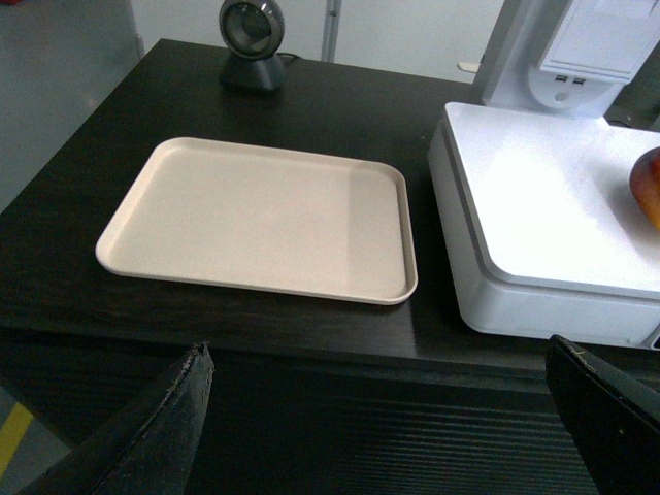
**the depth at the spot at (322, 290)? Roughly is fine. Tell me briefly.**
About 39 cm.

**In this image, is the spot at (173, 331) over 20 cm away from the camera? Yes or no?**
Yes

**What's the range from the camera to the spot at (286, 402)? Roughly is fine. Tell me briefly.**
It's about 41 cm away.

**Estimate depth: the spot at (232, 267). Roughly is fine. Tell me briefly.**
Around 40 cm.

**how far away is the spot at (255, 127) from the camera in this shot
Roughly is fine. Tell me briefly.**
I'd estimate 57 cm.

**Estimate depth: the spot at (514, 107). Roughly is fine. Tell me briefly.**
Approximately 58 cm.

